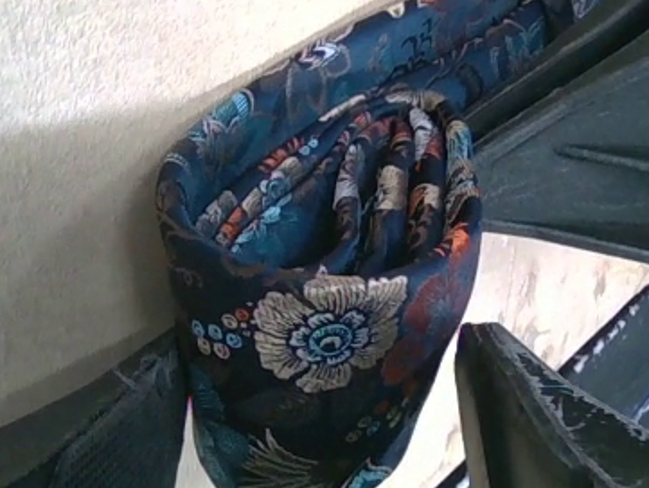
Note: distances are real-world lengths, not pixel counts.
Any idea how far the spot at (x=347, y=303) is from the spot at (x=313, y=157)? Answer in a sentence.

The direct distance between the spot at (x=347, y=303) and the spot at (x=313, y=157) works out to 4.9 cm.

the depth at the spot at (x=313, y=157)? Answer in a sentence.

The camera is separated from the spot at (x=313, y=157) by 16.8 cm.

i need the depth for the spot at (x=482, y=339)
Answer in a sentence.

Along the camera's viewing axis, the spot at (x=482, y=339) is 13.6 cm out.

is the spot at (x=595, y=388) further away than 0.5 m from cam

no

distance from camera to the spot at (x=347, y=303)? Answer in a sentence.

From the viewpoint of this photo, the spot at (x=347, y=303) is 12.8 cm away.

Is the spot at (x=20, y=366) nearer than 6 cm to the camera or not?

no

